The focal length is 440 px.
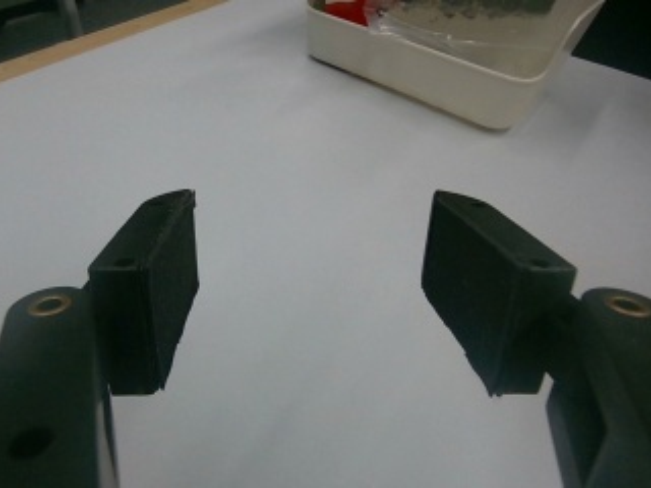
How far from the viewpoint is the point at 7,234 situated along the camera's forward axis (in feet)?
0.788

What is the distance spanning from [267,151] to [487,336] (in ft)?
0.880

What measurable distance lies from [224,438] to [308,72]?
34.8cm

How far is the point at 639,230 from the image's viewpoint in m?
0.324

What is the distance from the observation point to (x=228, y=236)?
0.264 m

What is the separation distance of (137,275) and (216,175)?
0.239 metres

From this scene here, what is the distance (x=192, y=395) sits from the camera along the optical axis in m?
0.193

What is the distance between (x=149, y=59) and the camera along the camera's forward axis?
0.407 metres

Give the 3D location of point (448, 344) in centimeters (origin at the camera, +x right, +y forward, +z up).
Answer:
(6.3, 23.5, -5.2)

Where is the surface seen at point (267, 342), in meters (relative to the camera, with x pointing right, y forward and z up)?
(-0.029, 0.219, -0.049)

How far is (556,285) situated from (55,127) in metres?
0.354

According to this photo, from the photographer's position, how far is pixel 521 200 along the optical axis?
12.92 inches

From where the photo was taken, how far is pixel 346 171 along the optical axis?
12.73 inches

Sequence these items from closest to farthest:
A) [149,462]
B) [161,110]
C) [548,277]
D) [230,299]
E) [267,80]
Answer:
[548,277] < [149,462] < [230,299] < [161,110] < [267,80]

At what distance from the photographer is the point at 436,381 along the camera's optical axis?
0.219 m

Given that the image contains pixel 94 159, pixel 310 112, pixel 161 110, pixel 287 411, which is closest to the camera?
pixel 287 411

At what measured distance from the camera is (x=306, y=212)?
28.8 cm

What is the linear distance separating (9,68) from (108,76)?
96 mm

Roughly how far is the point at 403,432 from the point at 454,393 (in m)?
0.034

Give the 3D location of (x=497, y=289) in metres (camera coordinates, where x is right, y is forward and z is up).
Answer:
(0.031, 0.083, -0.008)

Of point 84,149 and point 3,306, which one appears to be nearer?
point 3,306

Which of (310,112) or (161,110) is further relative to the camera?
(310,112)
